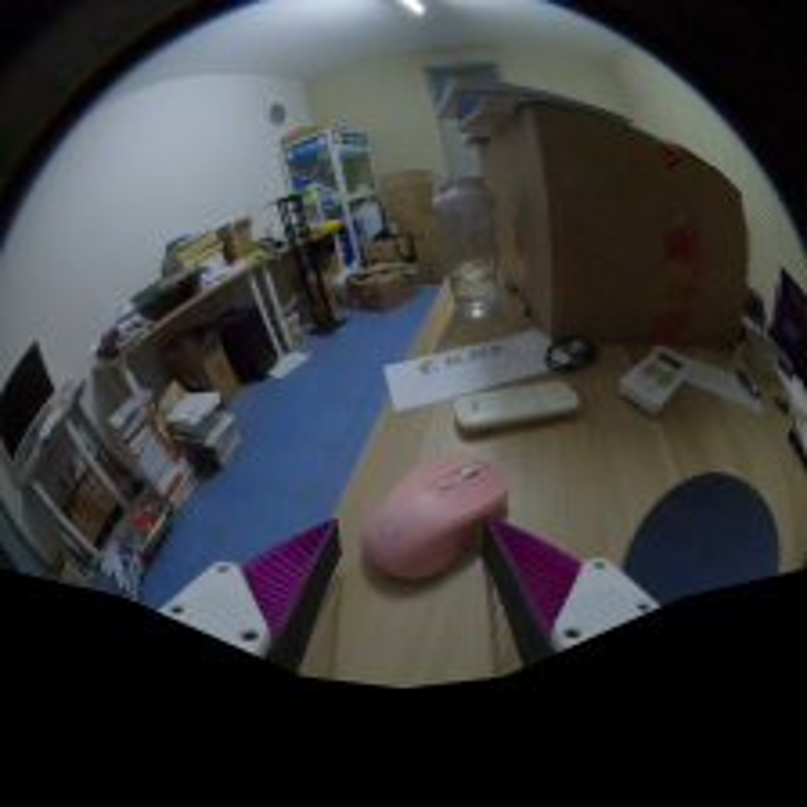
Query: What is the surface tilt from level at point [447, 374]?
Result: roughly 1°
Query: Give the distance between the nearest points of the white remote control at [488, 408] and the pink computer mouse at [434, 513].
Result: roughly 6 centimeters
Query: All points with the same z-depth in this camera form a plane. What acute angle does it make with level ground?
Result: roughly 52°
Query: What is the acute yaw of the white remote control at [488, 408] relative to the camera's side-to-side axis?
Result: roughly 2°
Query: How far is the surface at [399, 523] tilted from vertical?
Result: roughly 70°
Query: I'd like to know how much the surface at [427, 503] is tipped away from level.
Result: roughly 7°
